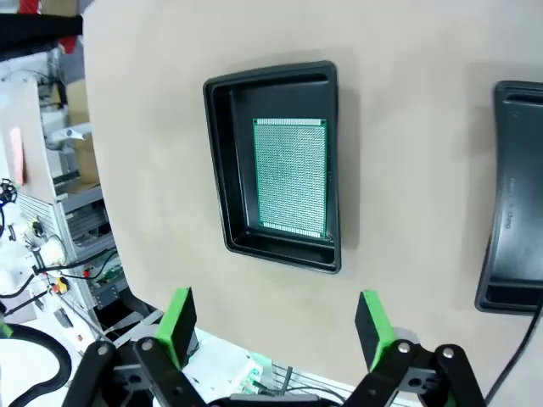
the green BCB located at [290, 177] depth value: 11.9 inches.
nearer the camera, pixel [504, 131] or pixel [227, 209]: Pixel [504, 131].
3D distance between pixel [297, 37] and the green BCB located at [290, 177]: 5.4 inches.
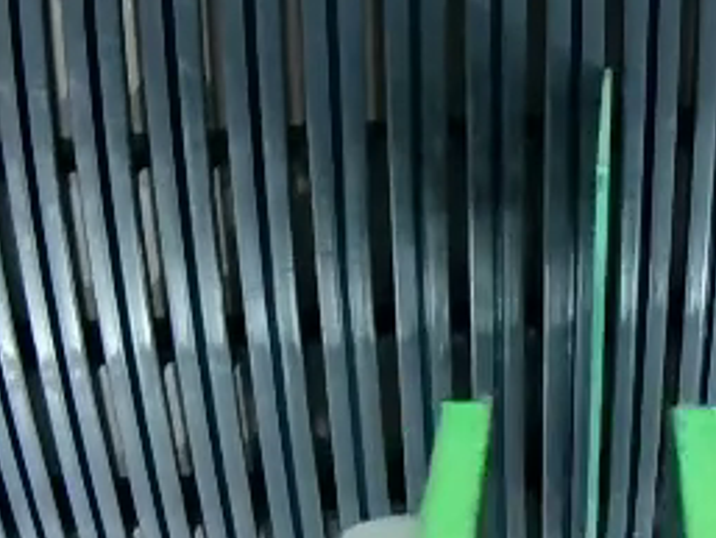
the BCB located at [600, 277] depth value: 7.8 inches.
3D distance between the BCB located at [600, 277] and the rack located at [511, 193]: 1.0 inches.
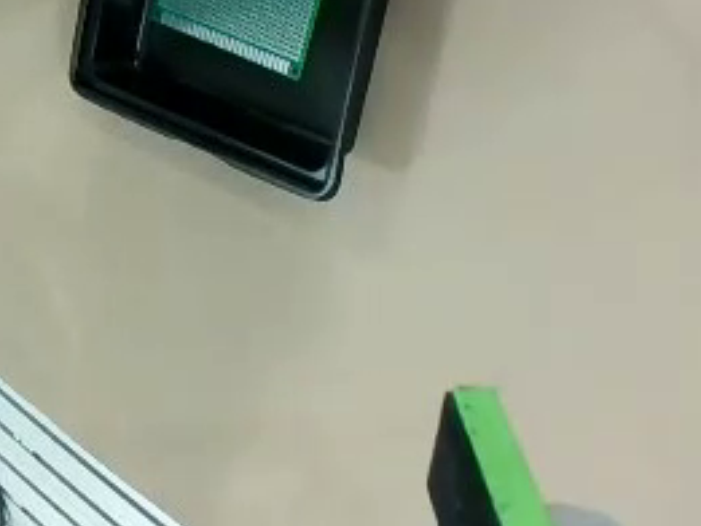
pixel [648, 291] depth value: 12.5 inches.
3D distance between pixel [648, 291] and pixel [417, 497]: 5.0 inches.
